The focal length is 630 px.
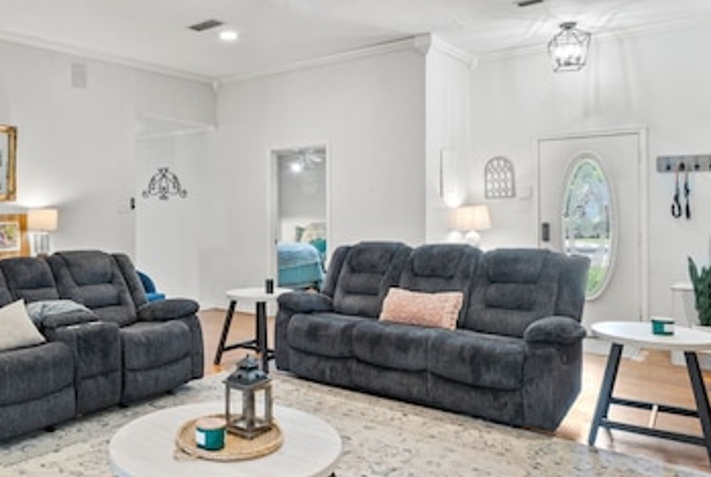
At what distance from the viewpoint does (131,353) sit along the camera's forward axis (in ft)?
12.7

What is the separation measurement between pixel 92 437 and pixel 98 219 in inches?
126

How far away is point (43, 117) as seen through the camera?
18.5 ft

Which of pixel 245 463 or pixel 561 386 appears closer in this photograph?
pixel 245 463

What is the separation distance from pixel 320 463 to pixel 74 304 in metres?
2.45

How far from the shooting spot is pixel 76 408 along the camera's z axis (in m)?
3.60

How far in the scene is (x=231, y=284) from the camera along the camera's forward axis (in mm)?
7555

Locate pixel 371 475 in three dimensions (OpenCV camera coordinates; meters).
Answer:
(0.06, 1.15, 3.18)

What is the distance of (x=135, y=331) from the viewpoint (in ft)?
13.1

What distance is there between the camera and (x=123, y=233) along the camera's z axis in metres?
6.40

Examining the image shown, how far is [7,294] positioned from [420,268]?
2.92 m

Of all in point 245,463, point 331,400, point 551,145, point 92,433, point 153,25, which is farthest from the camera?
point 551,145

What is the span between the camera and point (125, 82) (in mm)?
6401

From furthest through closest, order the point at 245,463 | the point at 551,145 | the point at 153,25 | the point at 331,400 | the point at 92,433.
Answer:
the point at 551,145, the point at 153,25, the point at 331,400, the point at 92,433, the point at 245,463

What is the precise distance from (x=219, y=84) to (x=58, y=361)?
4882mm

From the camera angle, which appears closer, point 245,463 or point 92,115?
point 245,463

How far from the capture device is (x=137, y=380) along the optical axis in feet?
12.9

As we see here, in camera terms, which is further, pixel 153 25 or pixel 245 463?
pixel 153 25

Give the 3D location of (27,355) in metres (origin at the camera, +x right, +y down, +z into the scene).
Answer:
(-1.84, 0.66, 3.33)

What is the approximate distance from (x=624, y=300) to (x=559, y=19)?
268 cm

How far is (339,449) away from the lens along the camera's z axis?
2437mm

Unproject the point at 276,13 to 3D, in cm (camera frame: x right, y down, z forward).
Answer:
(-68, -189, 511)

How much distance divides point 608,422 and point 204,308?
5.11 meters
